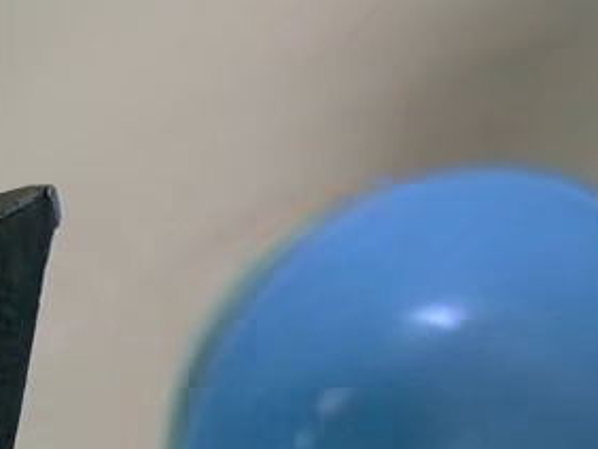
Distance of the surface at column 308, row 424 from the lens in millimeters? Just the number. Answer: 223
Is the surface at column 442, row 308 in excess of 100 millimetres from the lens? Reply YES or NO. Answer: YES
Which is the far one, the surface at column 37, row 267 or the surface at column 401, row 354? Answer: surface at column 401, row 354
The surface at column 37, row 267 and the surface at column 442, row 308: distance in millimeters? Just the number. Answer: 157
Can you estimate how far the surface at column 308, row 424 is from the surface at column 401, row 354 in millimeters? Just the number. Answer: 32
